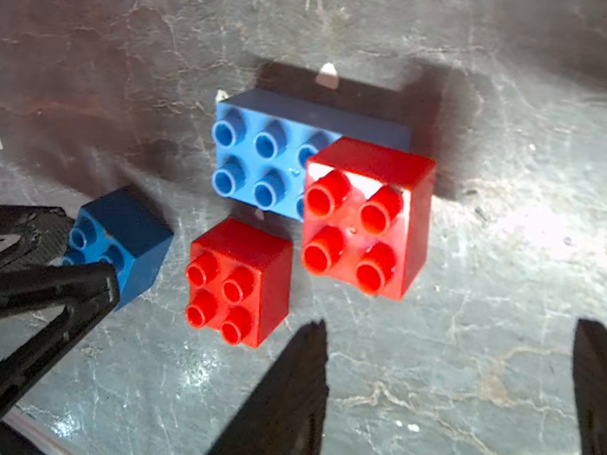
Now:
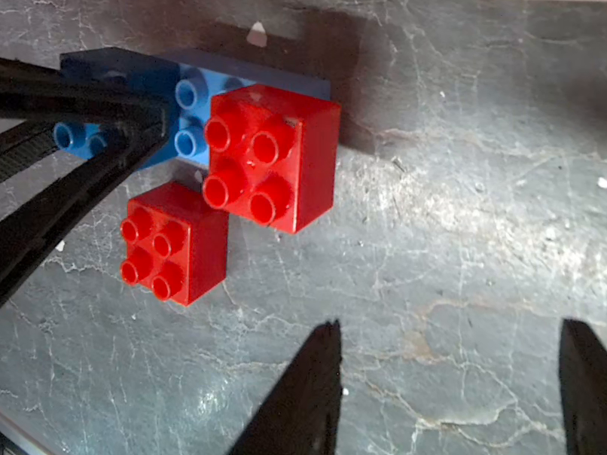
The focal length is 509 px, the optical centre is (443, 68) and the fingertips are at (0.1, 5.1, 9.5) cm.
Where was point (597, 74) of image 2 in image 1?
out of view
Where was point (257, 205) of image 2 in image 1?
[363, 273]
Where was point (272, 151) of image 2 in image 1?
[382, 221]
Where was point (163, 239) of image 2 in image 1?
[233, 286]
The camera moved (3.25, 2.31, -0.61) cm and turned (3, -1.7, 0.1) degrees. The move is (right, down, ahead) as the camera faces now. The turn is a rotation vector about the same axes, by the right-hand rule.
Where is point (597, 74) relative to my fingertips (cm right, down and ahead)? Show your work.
Match in image 1: out of view, so can't triangulate
Depth: about 14.3 cm
Right of the camera = (x - centre x) * depth / focal length = (597 - 443) * 14.3 / 509 = 4.3 cm
Down from the camera = (y - centre y) * depth / focal length = (74 - 68) * 14.3 / 509 = 0.2 cm
Offset = (right, down, depth) - fingertips = (4.3, 0.2, 14.3) - (0.1, 5.1, 9.5) = (4.2, -4.9, 4.8) cm
Would the fingertips close on that exact spot? no
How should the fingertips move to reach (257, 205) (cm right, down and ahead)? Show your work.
Match in image 1: (363, 273)
Lens distortion: small
Without the rotation = (363, 273) rotated by (-3, 1.7, -0.1) degrees = (377, 304)
Shift in x = 377 - 257 = 120 px
Pixels from centre = 377 - 443 = -66 px
Depth = (focal length * move right - pixels from centre * move ahead) / shift = (509 * 3.25 - (-66) * (-0.61)) / 120 = (1654.25 - 40.26) / 120 = 1613.99 / 120 = 13.4 cm
Right of the camera: about -4.9 cm
Down from the camera: about 3.4 cm
Offset = (right, down, depth) - fingertips = (-4.9, 3.4, 13.4) - (0.1, 5.1, 9.5) = (-5.0, -1.7, 3.9) cm
Would the fingertips close on that exact spot? no
